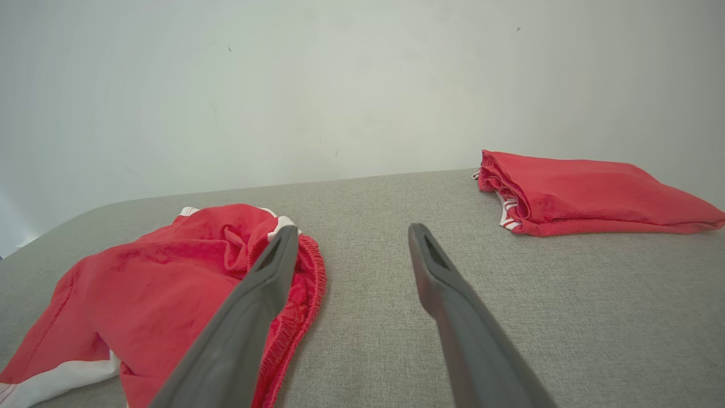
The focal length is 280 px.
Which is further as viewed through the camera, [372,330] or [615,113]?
[615,113]

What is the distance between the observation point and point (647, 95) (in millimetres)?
532

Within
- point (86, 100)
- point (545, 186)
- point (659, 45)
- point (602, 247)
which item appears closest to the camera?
point (602, 247)

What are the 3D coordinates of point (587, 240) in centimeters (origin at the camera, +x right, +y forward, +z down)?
(22.0, 26.3, 1.5)

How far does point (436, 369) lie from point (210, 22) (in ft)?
2.402

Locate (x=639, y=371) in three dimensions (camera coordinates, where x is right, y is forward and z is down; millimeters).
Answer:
(177, 165, 94)

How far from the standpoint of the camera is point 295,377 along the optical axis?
19.2cm

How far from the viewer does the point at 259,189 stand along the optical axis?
496 mm

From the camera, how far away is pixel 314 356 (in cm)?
20.3

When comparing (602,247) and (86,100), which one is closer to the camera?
(602,247)

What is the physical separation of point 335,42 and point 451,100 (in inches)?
10.44

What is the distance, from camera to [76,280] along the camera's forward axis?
0.873 feet

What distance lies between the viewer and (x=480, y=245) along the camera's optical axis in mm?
274

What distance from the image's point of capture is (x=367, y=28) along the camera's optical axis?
0.532 metres

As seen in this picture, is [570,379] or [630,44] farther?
[630,44]

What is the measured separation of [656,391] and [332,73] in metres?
0.645

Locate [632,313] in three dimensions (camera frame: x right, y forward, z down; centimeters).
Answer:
(20.2, 19.6, 6.7)

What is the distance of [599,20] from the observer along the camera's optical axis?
0.482 metres

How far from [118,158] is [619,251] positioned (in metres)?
1.052

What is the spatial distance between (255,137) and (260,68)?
0.152 meters

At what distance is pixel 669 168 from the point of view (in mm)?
596

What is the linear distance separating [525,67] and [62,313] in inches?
30.68

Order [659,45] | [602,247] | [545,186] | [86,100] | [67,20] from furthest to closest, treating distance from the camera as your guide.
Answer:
[86,100] > [67,20] > [659,45] > [545,186] > [602,247]
